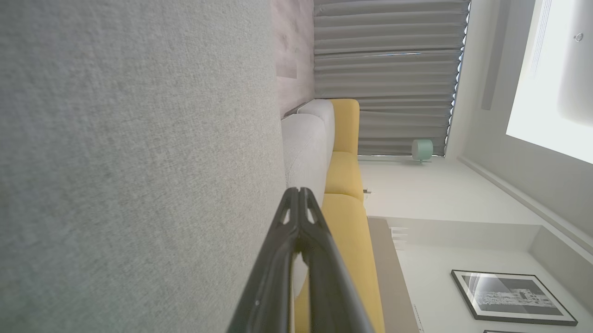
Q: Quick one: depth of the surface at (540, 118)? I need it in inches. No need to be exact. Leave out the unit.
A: 80
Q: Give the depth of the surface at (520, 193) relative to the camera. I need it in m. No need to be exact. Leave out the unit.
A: 2.20
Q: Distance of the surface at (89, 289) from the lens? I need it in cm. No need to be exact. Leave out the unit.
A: 10
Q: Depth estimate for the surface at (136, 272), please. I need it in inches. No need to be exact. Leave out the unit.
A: 5
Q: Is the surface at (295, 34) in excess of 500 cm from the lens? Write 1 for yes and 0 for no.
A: 0
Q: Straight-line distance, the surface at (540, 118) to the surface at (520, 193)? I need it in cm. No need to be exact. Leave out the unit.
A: 74
